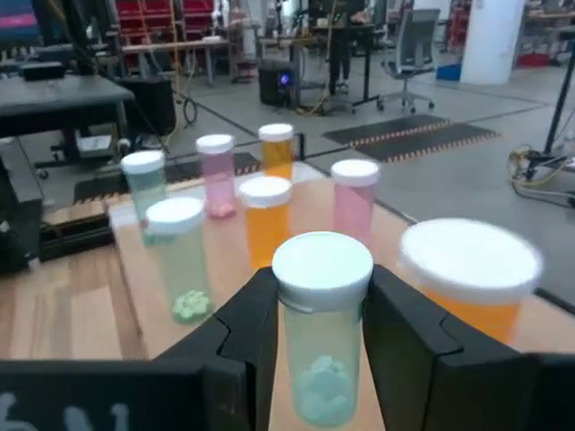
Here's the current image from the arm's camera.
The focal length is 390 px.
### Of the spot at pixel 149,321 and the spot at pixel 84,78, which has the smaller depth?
The spot at pixel 149,321.

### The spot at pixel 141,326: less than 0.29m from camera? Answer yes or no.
Yes.

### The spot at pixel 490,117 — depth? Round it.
~4.11m.

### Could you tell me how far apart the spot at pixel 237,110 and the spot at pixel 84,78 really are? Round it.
~3.84m.

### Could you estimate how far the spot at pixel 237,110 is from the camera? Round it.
~4.88m.

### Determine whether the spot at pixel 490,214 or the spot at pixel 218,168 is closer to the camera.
The spot at pixel 218,168.

